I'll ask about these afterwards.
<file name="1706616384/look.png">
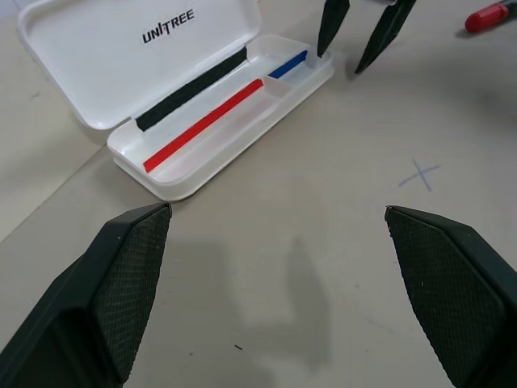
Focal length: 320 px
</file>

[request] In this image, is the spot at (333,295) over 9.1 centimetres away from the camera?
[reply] Yes.
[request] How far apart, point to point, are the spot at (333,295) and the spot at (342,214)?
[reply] 5.6 centimetres.
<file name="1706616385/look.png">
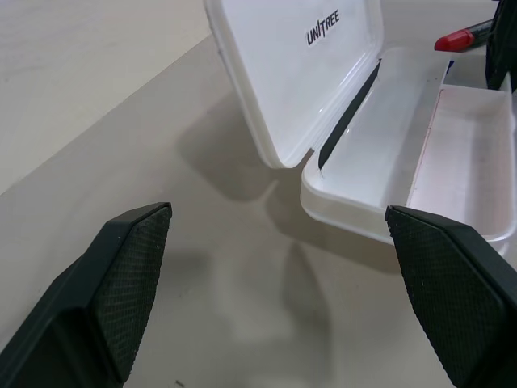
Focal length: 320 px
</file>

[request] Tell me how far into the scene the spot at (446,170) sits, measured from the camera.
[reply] 21.1 centimetres.
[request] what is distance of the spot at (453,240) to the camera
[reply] 7.1 centimetres.
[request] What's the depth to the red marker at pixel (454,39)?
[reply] 30.2 centimetres.
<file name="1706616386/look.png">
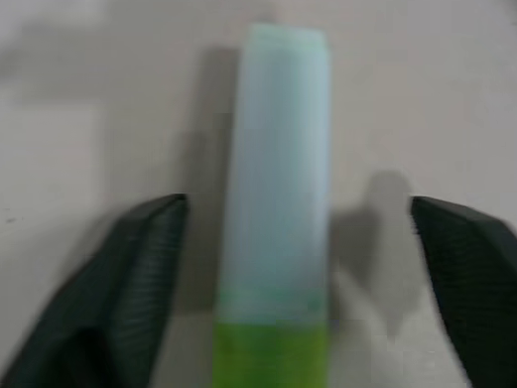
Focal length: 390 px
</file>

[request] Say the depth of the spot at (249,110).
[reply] 9.8 centimetres.
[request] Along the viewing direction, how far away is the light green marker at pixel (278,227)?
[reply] 8.8 centimetres.
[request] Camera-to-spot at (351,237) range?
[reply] 10.7 centimetres.
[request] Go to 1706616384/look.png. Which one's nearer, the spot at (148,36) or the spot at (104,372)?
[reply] The spot at (104,372).
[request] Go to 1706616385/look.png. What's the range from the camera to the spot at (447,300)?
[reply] 7.1 centimetres.
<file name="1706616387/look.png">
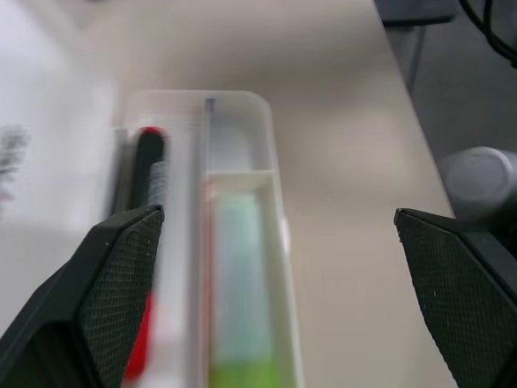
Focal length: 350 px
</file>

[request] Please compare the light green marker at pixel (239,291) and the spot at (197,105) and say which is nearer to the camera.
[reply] The light green marker at pixel (239,291).
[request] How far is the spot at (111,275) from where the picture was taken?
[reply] 6.7 centimetres.
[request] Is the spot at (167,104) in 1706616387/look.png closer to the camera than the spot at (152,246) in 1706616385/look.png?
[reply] No.
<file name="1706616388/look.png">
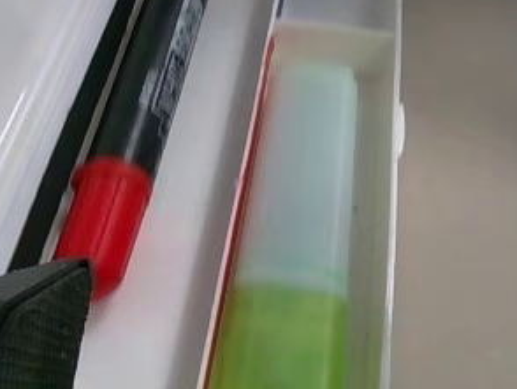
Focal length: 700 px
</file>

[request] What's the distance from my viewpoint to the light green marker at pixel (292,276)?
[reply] 15.7 centimetres.
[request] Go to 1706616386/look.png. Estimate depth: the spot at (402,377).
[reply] 9.7 centimetres.
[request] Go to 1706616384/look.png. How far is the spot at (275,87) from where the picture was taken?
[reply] 29.8 centimetres.
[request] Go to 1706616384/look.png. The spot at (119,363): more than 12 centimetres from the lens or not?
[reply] No.
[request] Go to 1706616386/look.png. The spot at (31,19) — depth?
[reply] 12.0 centimetres.
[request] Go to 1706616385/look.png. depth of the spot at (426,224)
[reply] 8.0 centimetres.
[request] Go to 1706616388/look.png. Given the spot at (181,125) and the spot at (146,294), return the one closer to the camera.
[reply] The spot at (146,294).
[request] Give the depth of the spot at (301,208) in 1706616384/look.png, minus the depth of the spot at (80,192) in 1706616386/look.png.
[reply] 11.5 centimetres.
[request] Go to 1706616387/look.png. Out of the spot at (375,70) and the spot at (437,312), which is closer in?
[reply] The spot at (437,312).
